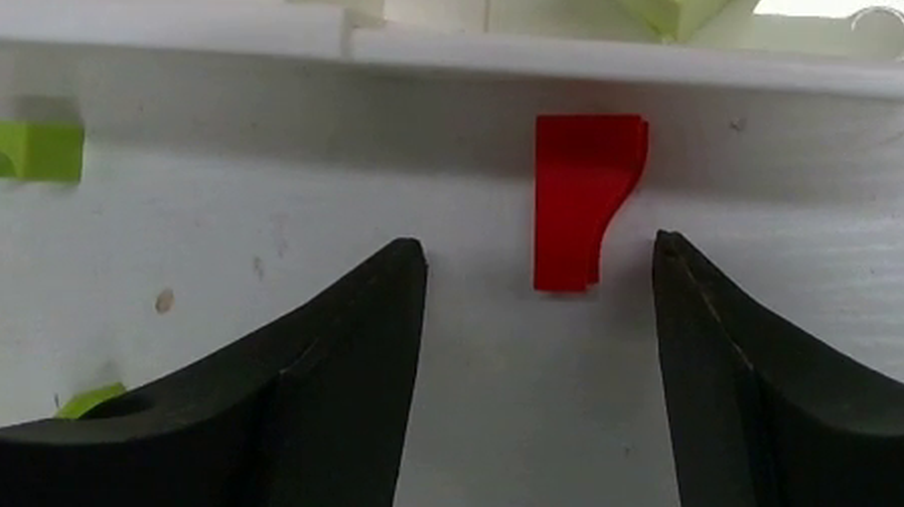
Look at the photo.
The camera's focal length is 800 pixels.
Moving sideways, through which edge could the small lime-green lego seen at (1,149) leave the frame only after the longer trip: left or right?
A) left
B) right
B
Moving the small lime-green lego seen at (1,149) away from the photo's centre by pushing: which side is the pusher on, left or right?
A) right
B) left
A
